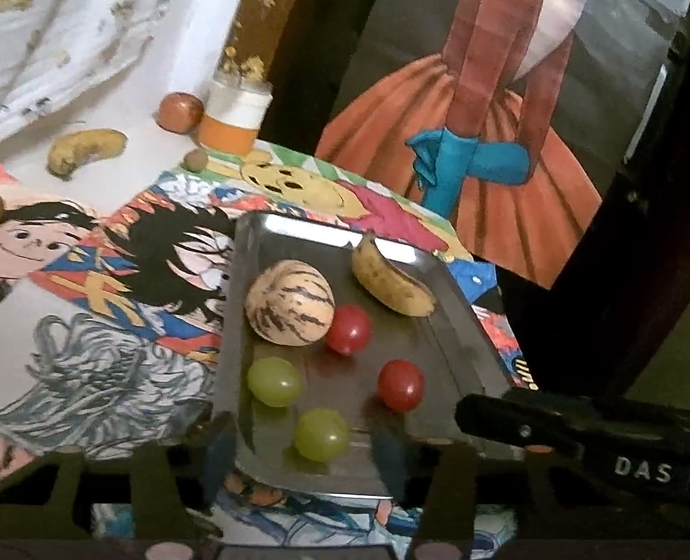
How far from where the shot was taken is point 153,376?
0.688ft

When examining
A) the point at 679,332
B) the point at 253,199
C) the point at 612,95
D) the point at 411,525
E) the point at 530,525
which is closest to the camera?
the point at 530,525

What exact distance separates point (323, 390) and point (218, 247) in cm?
15.9

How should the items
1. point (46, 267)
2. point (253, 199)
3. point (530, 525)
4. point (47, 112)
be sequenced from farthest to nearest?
point (253, 199) → point (47, 112) → point (46, 267) → point (530, 525)

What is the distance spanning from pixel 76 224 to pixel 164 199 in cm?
10.2

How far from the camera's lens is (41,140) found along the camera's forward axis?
14.79 inches

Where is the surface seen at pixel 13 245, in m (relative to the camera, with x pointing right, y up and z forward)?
(-0.220, 0.027, 0.248)

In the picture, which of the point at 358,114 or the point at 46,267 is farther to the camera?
the point at 358,114

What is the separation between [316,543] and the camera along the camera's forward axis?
0.552ft

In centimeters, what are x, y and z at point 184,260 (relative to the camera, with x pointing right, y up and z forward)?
(-11.6, 1.5, 31.8)

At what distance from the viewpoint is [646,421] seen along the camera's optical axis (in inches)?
5.08

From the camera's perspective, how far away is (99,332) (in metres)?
0.217

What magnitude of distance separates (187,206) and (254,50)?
0.345 metres

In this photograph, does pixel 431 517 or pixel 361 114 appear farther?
pixel 361 114

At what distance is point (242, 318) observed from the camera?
0.266 m

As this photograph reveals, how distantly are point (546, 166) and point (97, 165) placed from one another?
0.813 metres

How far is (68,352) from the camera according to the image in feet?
0.636

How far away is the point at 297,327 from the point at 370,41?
721mm

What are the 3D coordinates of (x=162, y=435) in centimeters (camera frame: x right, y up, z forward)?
(-8.0, -6.8, 18.2)

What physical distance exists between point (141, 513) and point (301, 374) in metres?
0.196

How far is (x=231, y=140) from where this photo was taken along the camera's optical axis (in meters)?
0.573

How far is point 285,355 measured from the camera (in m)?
0.267

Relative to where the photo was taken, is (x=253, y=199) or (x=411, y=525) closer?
(x=411, y=525)
